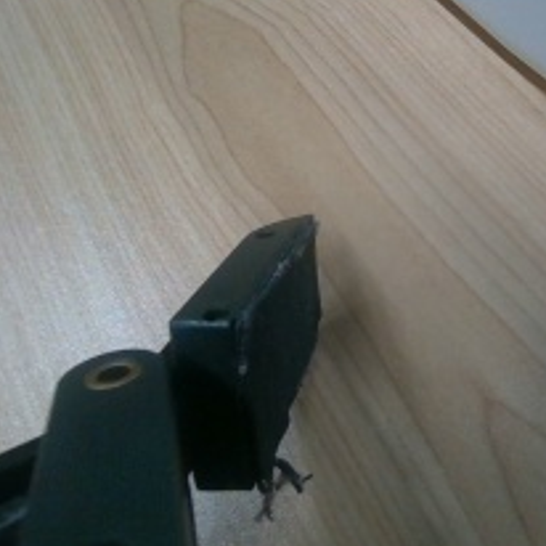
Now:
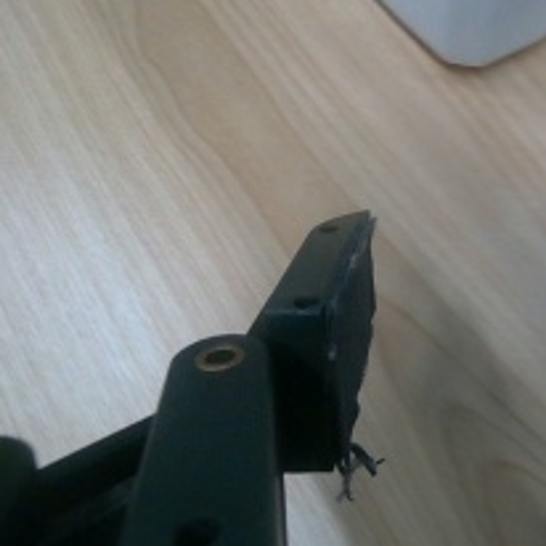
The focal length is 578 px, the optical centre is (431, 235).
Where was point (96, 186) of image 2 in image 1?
[120, 247]
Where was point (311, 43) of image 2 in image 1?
[390, 74]
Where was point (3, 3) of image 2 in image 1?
[30, 35]
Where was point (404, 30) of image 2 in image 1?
[502, 58]
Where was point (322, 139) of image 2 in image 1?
[408, 187]
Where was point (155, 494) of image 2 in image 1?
on the gripper
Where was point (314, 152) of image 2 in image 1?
[398, 203]
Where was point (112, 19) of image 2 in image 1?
[153, 50]
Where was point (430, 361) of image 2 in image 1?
out of view
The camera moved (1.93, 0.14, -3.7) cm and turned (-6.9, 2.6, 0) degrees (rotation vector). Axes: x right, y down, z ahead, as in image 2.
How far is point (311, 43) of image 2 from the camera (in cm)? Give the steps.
Match in image 1: (390, 74)
Lens distortion: small
Without the rotation = (390, 74) rotated by (6.9, -2.6, 0) degrees = (361, -5)
Parallax in x = 361 − 311 = 50 px
Pixels from centre = 361 − 431 = -70 px
Depth = (focal length × move right − pixels from centre × move ahead) / parallax = (578 × 1.93 − (-70) × (-3.7)) / 50 = (1115.54 − 259) / 50 = 856.54 / 50 = 17.1 cm
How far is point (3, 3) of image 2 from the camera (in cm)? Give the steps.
Match in image 1: (30, 35)
Lens distortion: small
Without the rotation = (30, 35) rotated by (6.9, -2.6, 0) degrees = (-33, -55)
Parallax in y = -55 − 3 = -58 px
Pixels from centre = -55 − 235 = -290 px
Depth = (focal length × move down − pixels from centre × move ahead) / parallax = (578 × 0.14 − (-290) × (-3.7)) / (-58) = (80.92 − 1073) / (-58) = -992.08 / (-58) = 17.1 cm
